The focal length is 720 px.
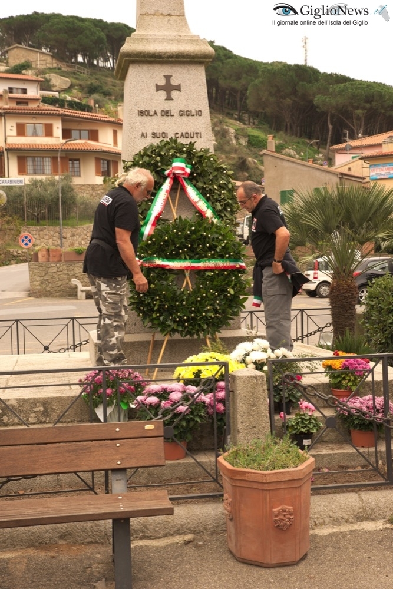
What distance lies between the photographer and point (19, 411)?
5328 mm

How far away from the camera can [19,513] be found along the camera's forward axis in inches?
136

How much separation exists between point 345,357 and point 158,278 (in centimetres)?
253

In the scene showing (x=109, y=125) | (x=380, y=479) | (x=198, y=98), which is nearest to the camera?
(x=380, y=479)

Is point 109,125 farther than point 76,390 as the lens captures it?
Yes

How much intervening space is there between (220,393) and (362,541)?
1.37 metres

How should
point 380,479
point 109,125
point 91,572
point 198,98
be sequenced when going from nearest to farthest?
1. point 91,572
2. point 380,479
3. point 198,98
4. point 109,125

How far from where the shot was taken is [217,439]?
4969 millimetres

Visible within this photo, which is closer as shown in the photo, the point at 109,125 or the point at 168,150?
the point at 168,150

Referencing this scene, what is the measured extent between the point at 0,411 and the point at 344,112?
7574 cm

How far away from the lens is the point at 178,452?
5051 millimetres

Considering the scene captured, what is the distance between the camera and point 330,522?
4.48 m

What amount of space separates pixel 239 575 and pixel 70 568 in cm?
94

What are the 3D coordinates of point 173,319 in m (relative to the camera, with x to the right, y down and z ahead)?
(-0.22, 0.24, 6.74)

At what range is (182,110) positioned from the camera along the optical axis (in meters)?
7.41

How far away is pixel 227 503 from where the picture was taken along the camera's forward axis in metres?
3.99

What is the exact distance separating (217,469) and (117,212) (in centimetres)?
206

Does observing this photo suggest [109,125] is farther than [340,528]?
Yes

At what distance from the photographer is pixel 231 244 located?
6953 millimetres

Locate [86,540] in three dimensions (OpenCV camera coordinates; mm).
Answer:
(-667, 1490, 4336)

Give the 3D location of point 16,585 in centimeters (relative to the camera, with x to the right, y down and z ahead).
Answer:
(-94, 153, 375)

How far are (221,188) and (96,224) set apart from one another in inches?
76.1

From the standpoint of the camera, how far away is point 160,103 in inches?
290
